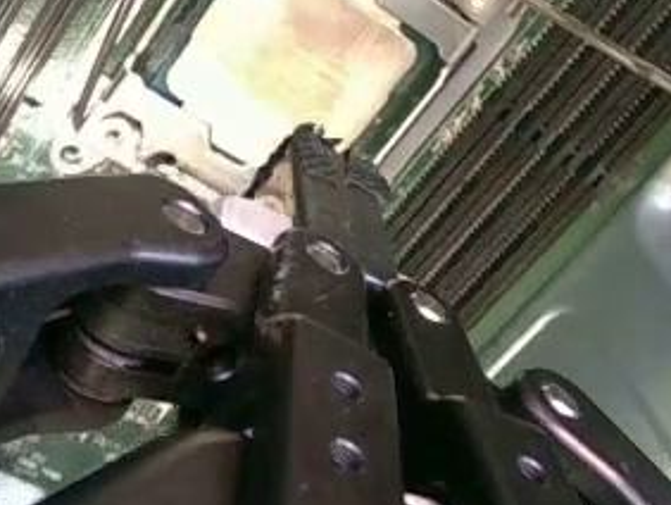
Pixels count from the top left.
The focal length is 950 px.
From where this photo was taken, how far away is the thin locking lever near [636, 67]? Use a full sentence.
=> From the viewpoint of this photo, the thin locking lever near [636, 67] is 220 millimeters away.
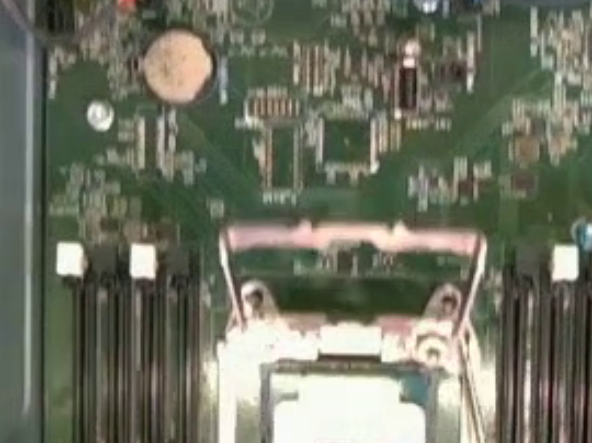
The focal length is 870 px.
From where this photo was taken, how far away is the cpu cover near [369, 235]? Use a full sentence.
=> From the viewpoint of this photo, the cpu cover near [369, 235] is 252 millimeters away.
